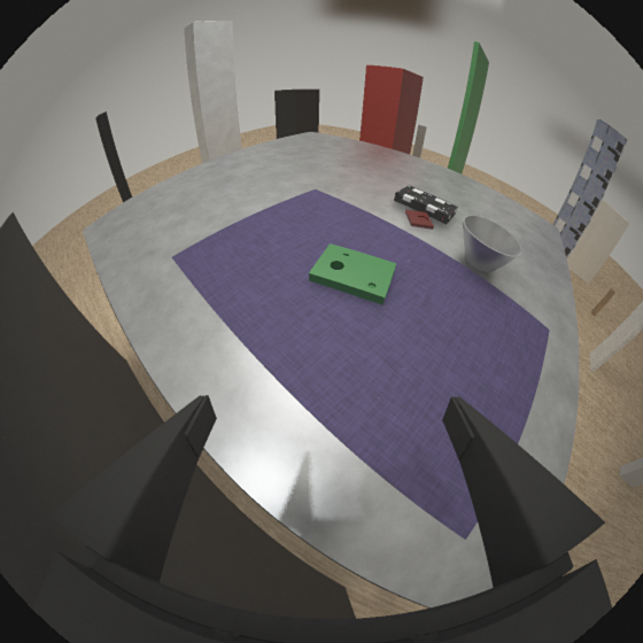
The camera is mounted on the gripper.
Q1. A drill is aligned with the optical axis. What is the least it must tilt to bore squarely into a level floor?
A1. 37°.

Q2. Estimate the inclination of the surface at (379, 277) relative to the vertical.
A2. 90°.

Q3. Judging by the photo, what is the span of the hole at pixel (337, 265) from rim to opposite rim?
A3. 0.9 inches.

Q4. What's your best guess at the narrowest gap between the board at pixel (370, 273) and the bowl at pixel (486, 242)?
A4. 6.1 inches.

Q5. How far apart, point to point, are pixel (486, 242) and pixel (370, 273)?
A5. 12.0 inches.

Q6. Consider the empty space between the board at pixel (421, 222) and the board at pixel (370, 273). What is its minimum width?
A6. 6.8 inches.

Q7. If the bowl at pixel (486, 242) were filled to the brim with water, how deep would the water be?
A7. 2.6 inches.

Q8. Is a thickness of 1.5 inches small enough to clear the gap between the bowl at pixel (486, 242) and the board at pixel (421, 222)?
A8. Yes.

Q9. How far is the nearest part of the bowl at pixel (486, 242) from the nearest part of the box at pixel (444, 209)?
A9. 3.1 inches.

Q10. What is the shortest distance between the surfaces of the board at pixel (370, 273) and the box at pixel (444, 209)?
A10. 10.0 inches.

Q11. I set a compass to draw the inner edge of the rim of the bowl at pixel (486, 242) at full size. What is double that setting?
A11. 5.0 inches.

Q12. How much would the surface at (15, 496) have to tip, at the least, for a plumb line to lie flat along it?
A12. 0°.

